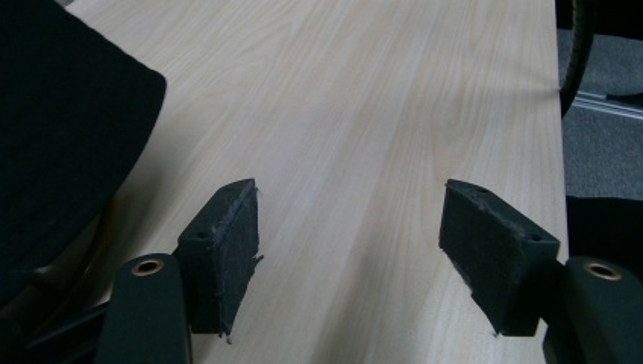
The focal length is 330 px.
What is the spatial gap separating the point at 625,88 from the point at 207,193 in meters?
1.712

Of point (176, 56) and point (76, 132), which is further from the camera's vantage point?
point (176, 56)

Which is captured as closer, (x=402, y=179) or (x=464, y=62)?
(x=402, y=179)

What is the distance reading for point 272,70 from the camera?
275 mm

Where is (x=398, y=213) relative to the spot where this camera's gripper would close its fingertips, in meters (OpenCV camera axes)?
(0.034, 0.010, 0.075)

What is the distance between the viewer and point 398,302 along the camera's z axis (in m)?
0.159

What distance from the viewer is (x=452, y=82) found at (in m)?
0.257

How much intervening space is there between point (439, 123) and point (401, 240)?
97mm

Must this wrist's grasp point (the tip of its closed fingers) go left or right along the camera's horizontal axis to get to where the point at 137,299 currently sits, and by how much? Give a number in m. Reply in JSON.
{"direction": "left", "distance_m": 0.042}

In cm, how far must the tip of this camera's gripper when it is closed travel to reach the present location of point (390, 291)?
7.2

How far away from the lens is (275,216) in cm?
19.0

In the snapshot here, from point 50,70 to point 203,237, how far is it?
0.325 ft

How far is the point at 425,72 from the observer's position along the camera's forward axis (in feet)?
0.873

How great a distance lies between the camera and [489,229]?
0.080m

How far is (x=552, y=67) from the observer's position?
26.5cm

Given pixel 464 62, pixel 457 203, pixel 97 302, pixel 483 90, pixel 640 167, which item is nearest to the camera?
pixel 457 203

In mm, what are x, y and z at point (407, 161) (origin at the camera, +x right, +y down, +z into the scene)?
(55, -13, 211)

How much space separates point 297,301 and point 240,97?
163mm

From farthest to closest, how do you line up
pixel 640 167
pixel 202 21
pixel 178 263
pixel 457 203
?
pixel 640 167
pixel 202 21
pixel 457 203
pixel 178 263

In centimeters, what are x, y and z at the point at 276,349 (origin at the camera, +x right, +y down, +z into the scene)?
(-2.0, 7.6, 14.9)

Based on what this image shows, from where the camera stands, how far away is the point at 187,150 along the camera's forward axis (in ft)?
0.733

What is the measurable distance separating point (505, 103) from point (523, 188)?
0.078m

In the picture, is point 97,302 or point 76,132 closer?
point 76,132

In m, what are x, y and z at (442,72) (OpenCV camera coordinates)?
(0.097, -0.089, 0.265)

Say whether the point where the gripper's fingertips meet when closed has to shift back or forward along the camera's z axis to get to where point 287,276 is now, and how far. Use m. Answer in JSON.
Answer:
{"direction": "forward", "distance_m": 0.055}

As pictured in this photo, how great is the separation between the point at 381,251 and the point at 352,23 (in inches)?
9.29

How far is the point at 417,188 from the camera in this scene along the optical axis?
198mm
